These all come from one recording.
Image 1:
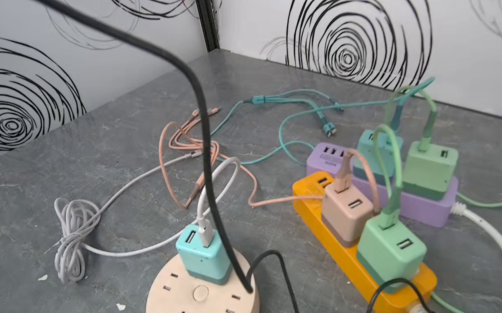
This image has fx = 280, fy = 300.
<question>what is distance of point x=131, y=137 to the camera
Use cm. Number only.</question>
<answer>52.0</answer>
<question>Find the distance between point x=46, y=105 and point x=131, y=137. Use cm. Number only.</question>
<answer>27.6</answer>
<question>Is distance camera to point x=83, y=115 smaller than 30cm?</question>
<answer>nope</answer>
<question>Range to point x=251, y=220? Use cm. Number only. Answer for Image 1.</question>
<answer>33.4</answer>
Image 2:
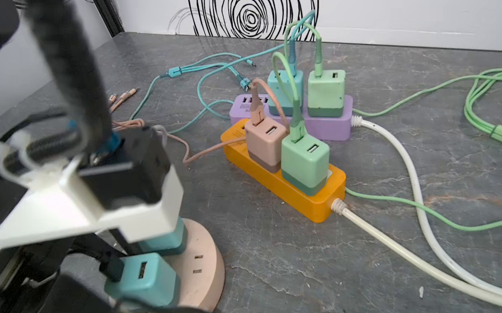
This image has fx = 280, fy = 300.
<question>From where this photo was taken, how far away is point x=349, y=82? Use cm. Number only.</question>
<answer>43.3</answer>
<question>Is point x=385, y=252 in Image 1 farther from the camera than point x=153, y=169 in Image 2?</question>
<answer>yep</answer>
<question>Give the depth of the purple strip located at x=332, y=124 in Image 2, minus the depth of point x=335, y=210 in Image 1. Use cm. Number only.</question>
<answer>9.6</answer>
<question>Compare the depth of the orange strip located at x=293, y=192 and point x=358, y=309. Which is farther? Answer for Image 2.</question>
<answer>orange strip located at x=293, y=192</answer>
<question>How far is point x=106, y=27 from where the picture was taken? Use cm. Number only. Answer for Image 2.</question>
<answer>80.5</answer>
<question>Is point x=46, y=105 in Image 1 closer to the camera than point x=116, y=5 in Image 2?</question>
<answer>yep</answer>
